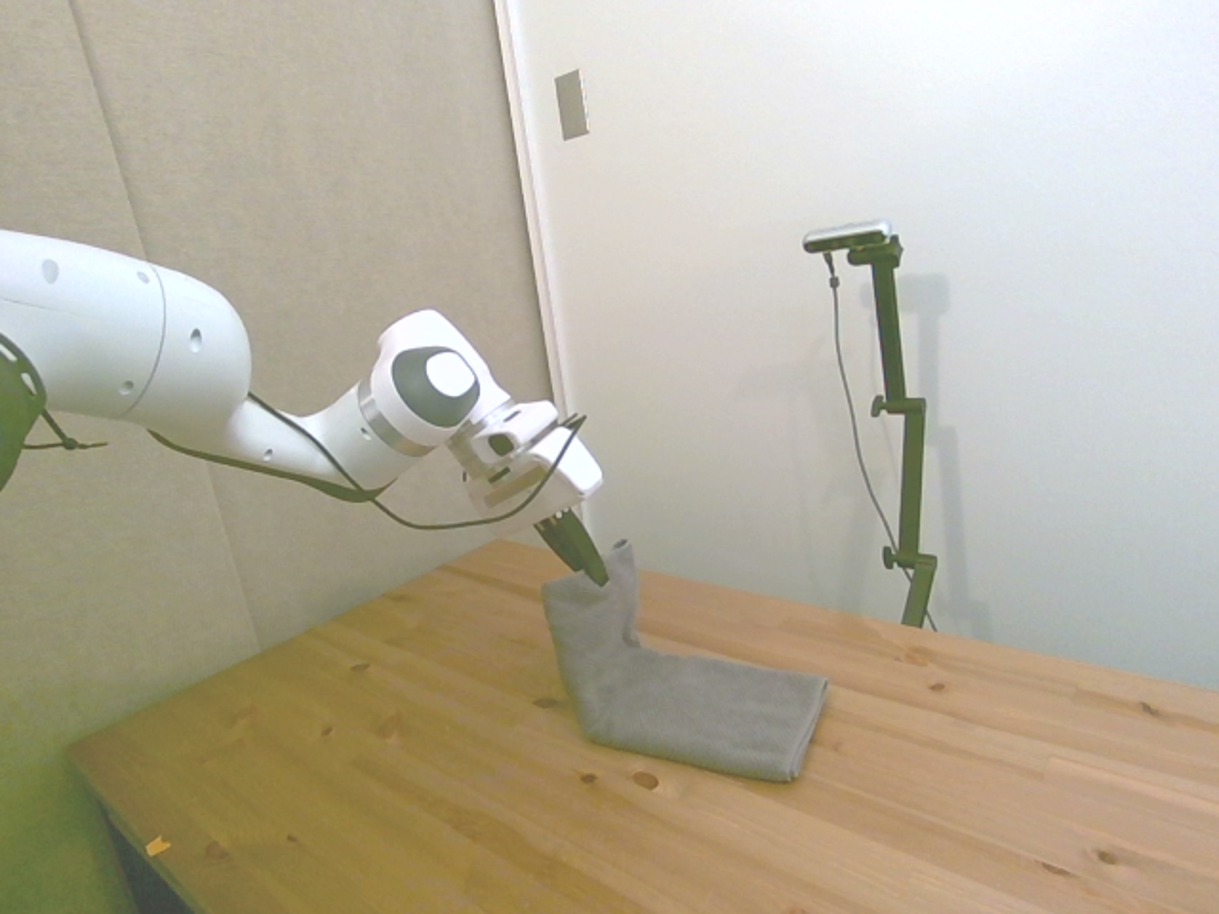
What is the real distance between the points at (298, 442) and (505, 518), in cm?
25.1
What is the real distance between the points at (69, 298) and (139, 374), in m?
0.058
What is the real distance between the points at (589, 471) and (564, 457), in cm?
2.9
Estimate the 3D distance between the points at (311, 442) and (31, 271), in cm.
29.5
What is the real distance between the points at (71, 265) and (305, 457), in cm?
27.3
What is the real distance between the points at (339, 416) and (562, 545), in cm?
27.2
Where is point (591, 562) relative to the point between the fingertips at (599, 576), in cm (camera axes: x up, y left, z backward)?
1.7, 0.8, 1.5
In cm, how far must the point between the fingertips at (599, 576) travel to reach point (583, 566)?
2.5
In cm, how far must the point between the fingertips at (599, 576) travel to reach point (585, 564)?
2.7
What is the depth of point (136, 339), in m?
0.468
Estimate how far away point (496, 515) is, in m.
0.864
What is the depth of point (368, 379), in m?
0.693
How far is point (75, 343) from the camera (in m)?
0.445
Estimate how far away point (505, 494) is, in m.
0.832
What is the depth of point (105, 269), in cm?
46.3
